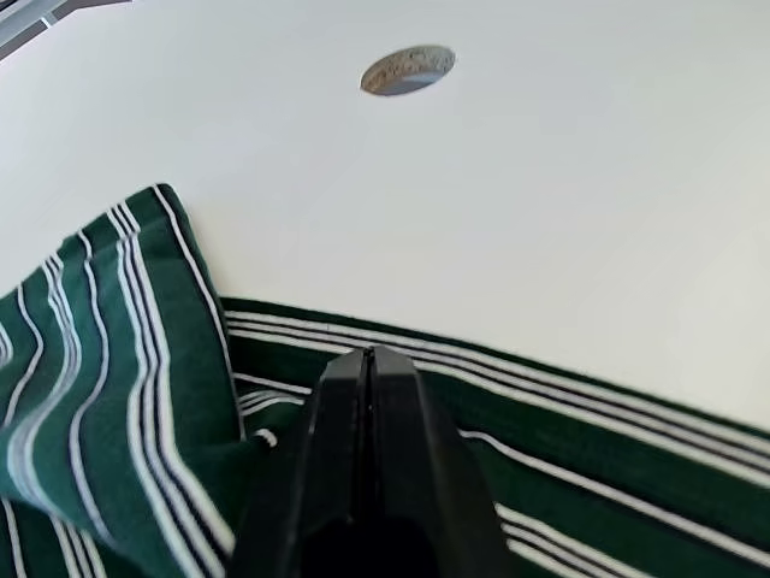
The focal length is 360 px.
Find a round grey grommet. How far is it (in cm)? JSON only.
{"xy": [408, 71], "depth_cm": 21.2}
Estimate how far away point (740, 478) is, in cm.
8.8
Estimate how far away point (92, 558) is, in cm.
9.0
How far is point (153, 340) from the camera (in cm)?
11.1
